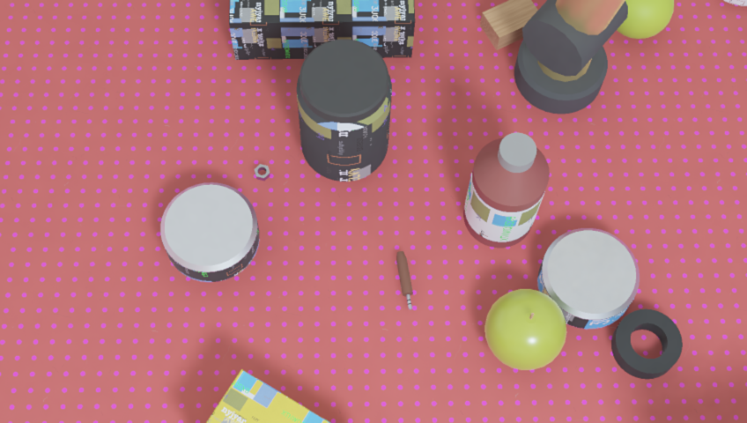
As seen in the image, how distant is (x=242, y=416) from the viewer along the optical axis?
91.7 centimetres

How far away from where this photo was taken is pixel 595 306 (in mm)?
1000

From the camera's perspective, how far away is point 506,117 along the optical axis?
1.110 meters

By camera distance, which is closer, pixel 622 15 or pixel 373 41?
pixel 622 15

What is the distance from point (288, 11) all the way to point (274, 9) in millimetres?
13

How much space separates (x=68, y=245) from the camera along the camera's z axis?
1050 millimetres

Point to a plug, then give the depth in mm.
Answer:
(404,277), 1034 mm

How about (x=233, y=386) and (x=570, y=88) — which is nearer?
(x=233, y=386)

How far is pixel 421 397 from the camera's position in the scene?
3.285 feet

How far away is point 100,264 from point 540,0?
0.499 meters

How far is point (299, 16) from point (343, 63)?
11.3 centimetres

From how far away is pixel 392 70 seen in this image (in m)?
1.128

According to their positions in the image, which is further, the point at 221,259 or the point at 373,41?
the point at 373,41

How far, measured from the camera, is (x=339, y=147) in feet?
3.310

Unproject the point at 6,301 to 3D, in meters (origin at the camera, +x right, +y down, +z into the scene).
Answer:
(-0.323, 0.079, 1.028)

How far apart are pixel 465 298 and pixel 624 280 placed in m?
0.140

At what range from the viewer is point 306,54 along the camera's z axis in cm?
112.1

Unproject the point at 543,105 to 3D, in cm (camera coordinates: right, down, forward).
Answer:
(16.1, -10.0, 110.0)
